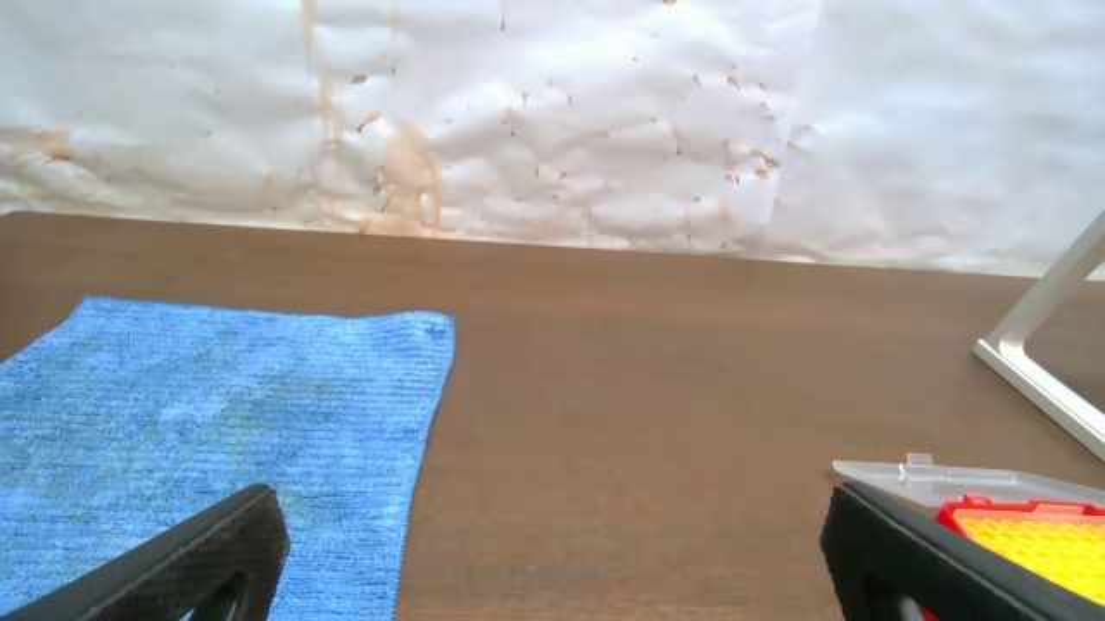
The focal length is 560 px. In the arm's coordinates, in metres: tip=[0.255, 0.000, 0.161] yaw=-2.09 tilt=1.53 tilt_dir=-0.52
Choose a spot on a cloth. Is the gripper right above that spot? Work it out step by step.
Cloth: pixel (206, 430)
Spot straight below the gripper: below the image
Offset right in the image ≈ -0.202 m
Offset up in the image ≈ 0.180 m
Image right, in the arm's axes = (cos(yaw), sin(yaw)) = (cos(-2.09), sin(-2.09)) = (-0.496, -0.868)
Image up, in the arm's axes = (-sin(yaw), cos(yaw)) = (0.868, -0.496)
Move = offset right × image right + offset up × image up = -0.202 × (-0.496, -0.868) + 0.180 × (0.868, -0.496) = (0.256, 0.086) m
Goal = tip + move = (0.255, 0.000) + (0.256, 0.086) = (0.511, 0.086) m
Length of the move = √(0.256² + 0.086²) = 0.270 m
Lined up (within 0.02 m)? 0.270 ≥ 0.02, so no
